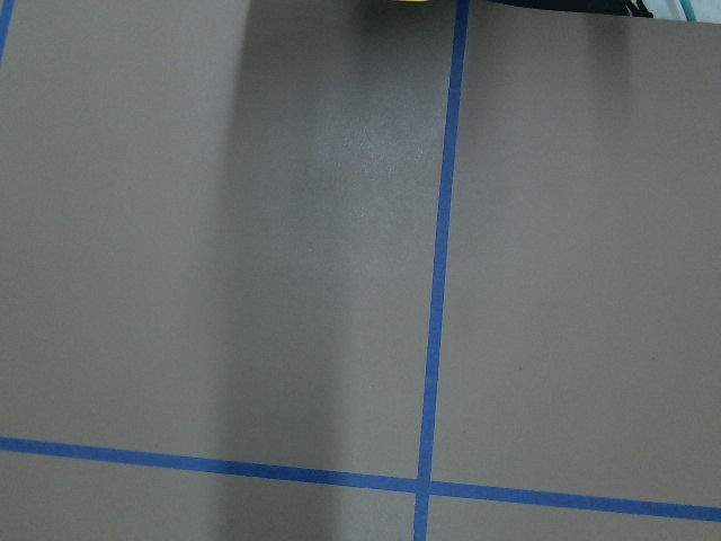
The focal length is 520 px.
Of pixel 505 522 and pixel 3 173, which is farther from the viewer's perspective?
pixel 3 173

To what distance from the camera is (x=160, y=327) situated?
16.40 inches

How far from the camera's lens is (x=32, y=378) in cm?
41.3

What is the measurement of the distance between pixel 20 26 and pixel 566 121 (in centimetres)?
48.0

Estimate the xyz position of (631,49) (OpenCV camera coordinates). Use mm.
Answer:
(231, -187, 442)

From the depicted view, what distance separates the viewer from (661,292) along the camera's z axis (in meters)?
0.414

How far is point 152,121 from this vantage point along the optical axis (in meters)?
0.441

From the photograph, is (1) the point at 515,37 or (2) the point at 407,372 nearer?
(2) the point at 407,372

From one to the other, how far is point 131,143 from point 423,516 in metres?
0.382

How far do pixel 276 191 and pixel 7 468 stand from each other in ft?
0.994

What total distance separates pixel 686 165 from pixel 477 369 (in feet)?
0.796

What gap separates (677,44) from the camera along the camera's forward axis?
44.1 cm

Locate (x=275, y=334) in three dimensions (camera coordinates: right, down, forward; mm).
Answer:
(-68, 52, 414)

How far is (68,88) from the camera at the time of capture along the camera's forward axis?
446 mm

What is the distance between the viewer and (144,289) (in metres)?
0.421

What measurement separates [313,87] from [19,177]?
0.259m

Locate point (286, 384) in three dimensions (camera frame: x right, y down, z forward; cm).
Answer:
(-5.8, 9.1, 40.9)

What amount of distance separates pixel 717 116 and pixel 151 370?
509mm

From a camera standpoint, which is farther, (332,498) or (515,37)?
(515,37)

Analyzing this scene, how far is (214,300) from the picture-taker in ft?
1.374

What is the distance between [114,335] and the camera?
1.366 feet
